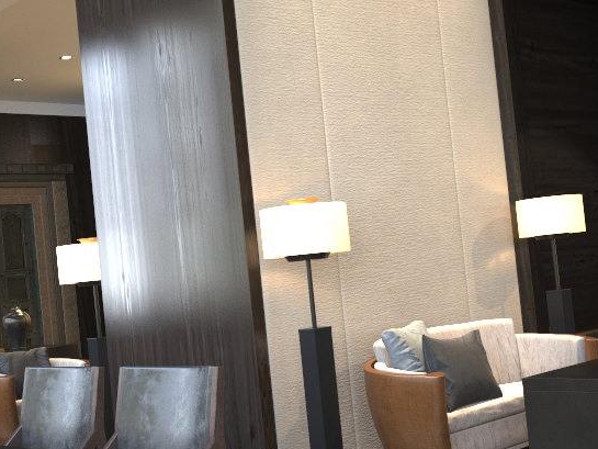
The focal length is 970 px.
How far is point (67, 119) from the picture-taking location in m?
17.2

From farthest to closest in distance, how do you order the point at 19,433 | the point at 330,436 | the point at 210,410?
the point at 330,436 → the point at 19,433 → the point at 210,410

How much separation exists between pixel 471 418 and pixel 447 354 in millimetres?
309

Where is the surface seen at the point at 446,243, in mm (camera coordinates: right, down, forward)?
(804, 102, 5262)

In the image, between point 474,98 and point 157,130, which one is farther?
point 474,98

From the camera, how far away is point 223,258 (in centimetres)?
446

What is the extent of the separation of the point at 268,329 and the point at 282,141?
0.88m

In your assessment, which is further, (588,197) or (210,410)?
(588,197)

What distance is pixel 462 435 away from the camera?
14.0 ft

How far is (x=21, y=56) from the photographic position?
1369 cm

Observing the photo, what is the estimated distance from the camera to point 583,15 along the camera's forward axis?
12186mm

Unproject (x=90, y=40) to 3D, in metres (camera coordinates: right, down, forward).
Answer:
(-1.09, -0.97, 5.25)

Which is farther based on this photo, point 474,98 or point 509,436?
point 474,98

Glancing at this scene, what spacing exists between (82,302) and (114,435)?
14704 millimetres

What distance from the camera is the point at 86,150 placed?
17.4 meters

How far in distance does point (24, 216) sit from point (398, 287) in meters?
12.8

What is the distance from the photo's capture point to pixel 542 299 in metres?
11.0

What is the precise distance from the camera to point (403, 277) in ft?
16.4

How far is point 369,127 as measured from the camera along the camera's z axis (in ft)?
16.3

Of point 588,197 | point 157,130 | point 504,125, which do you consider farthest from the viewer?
point 588,197

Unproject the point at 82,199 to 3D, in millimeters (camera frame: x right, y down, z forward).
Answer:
(-3733, -436, 17268)

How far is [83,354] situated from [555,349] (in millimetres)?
13002

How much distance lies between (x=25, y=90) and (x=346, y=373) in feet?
40.8
